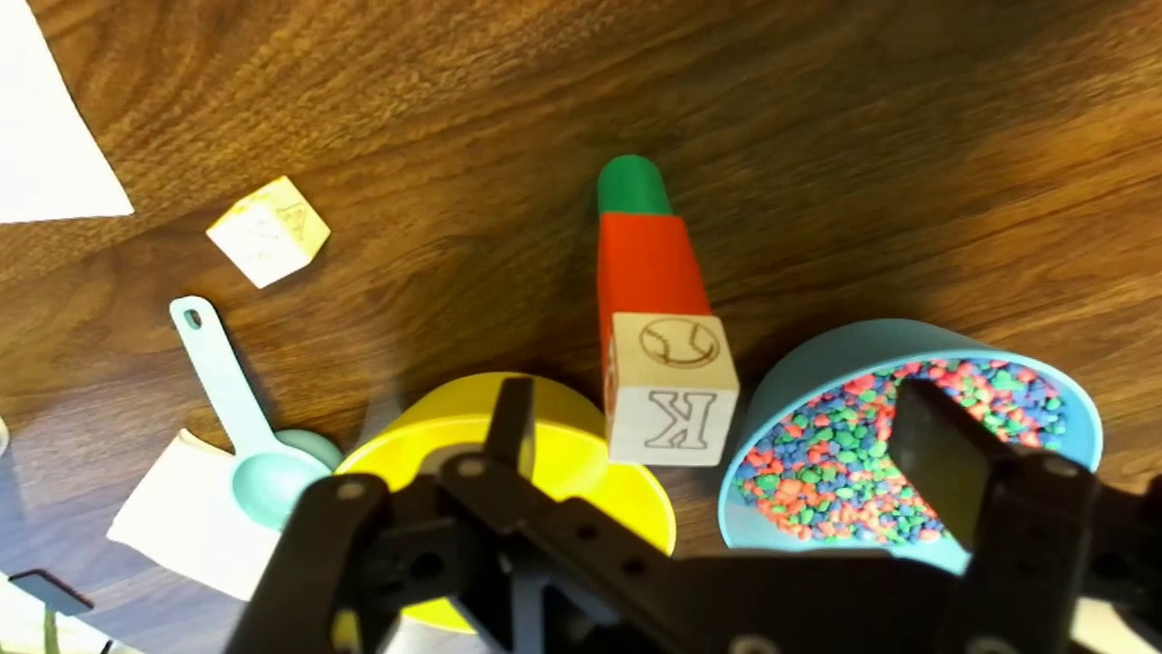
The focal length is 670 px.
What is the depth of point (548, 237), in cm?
30.6
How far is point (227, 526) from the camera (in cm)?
41.0
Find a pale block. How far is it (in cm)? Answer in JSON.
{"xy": [272, 232], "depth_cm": 27.2}
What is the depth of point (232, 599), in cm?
47.2
